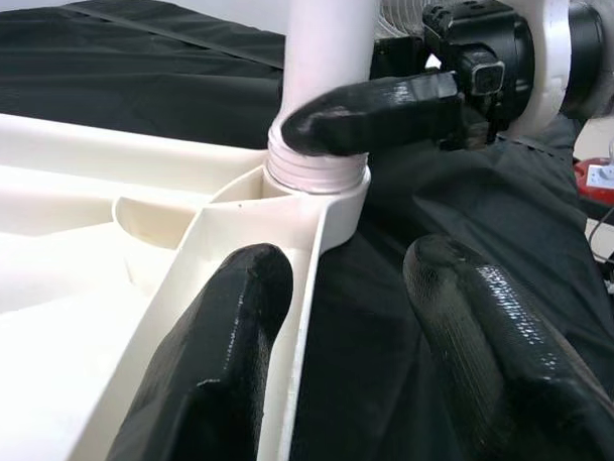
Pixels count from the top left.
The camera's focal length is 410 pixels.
depth of the spot at pixel (292, 8)
Report lengths in inches. Answer: ~6.7 in
Under 2.5 in from the camera, the spot at pixel (530, 26)? Answer: no
In terms of distance from the camera, does the spot at pixel (518, 248) exceed the spot at pixel (488, 113)? Answer: yes
Give me the depth of the spot at pixel (480, 81). Report lengths in inches. Answer: ~6.0 in
What's the depth to the spot at pixel (388, 132) (inches)? Answer: ~6.3 in
